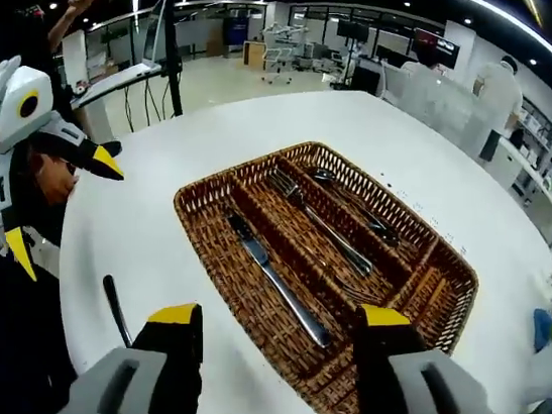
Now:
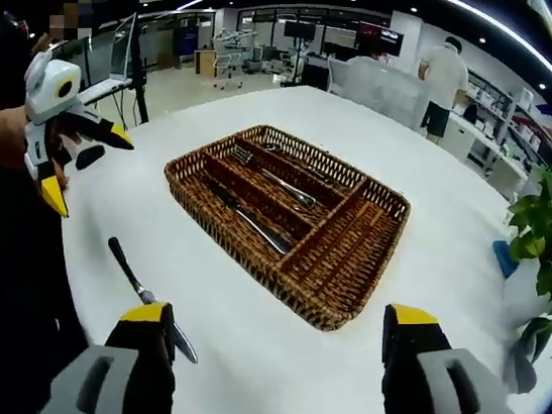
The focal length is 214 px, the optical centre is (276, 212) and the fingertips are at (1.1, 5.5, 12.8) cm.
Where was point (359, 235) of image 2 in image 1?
[415, 317]
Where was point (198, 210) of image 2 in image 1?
[213, 263]
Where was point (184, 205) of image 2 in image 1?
[196, 250]
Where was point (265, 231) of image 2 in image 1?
[300, 309]
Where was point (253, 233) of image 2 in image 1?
[284, 310]
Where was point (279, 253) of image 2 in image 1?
[313, 344]
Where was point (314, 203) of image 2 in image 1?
[369, 269]
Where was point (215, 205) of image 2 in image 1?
[238, 257]
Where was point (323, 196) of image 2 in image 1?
[383, 262]
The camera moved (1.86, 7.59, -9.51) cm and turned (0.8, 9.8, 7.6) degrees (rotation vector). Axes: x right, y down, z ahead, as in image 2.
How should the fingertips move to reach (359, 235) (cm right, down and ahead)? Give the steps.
Match in image 1: (415, 317)
Lens distortion: too large to triangulate
Depth ≈ 31.6 cm
Right of the camera ≈ 13.1 cm
Down from the camera ≈ 3.7 cm
Offset = (right, down, depth) - fingertips = (13.1, 3.7, 31.6) - (1.1, 5.5, 12.8) = (12.0, -1.8, 18.8) cm
Would closing now pinch that exact spot? no
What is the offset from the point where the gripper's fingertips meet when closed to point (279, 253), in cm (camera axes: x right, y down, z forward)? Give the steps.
Match in image 1: (313, 344)
Lens distortion: too large to triangulate
Depth ≈ 28.3 cm
Right of the camera ≈ 0.4 cm
Down from the camera ≈ 5.6 cm
Offset = (right, down, depth) - fingertips = (0.4, 5.6, 28.3) - (1.1, 5.5, 12.8) = (-0.7, 0.1, 15.5) cm
Would closing now pinch that exact spot? no
